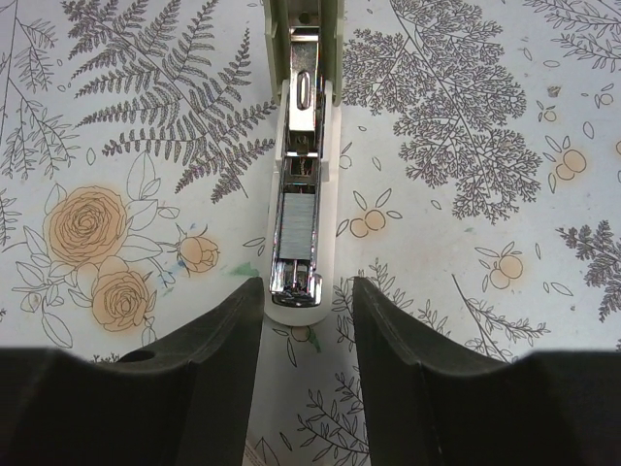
<question>Quick one: depth of pixel 162,213? Round it.</question>
<answer>18 cm.</answer>
<question>Give the depth of pixel 548,22 relative to the camera. Round it.</question>
<answer>19 cm.</answer>
<question>Pixel 293,256 is how far from the camera? Round it.</question>
<answer>15 cm.</answer>
<question>Work out which of pixel 419,341 and pixel 364,167 is closer to the camera.</question>
<answer>Pixel 419,341.</answer>
